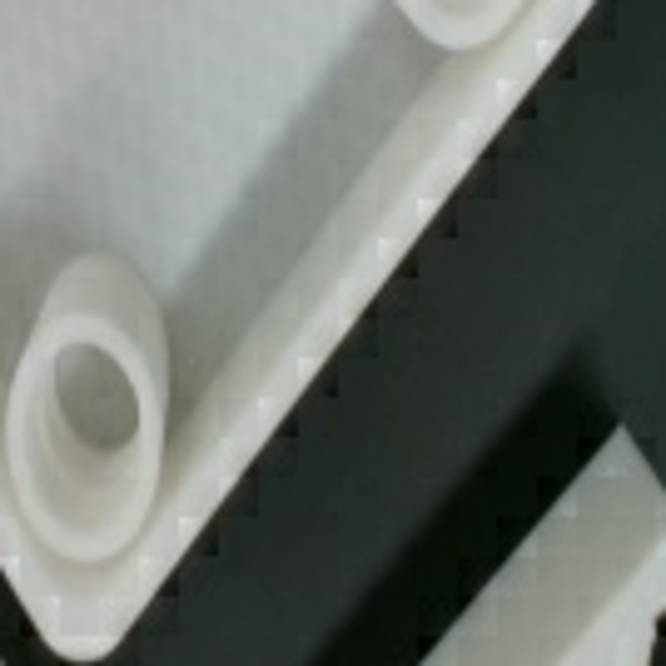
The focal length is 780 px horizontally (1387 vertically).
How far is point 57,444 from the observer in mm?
181

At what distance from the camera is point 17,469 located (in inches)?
6.53

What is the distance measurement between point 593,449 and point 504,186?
4.9cm

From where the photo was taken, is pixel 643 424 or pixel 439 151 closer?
pixel 439 151

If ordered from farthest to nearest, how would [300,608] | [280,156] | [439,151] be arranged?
[300,608] → [280,156] → [439,151]

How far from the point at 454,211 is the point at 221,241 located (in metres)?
0.058

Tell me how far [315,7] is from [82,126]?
57 millimetres

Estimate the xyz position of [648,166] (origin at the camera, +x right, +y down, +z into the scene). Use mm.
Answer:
(78, -23, 202)

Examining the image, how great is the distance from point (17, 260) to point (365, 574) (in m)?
0.100

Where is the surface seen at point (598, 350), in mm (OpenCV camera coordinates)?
(68, 2, 209)

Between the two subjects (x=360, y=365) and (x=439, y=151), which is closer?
(x=439, y=151)

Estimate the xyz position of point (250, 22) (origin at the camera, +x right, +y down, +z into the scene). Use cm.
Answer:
(-1.9, -4.1, 18.0)

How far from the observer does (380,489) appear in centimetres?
20.8

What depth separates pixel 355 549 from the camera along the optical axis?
21.0 cm

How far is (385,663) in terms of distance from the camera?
0.218 metres

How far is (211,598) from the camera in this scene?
0.680 ft

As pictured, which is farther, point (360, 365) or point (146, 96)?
point (360, 365)

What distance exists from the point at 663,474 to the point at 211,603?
0.399 feet

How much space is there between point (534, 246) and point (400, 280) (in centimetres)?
3.4

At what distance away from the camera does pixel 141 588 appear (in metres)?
0.174

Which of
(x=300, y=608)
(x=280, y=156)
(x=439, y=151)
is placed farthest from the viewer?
(x=300, y=608)

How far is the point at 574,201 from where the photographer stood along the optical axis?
201mm

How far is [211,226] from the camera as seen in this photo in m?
0.188
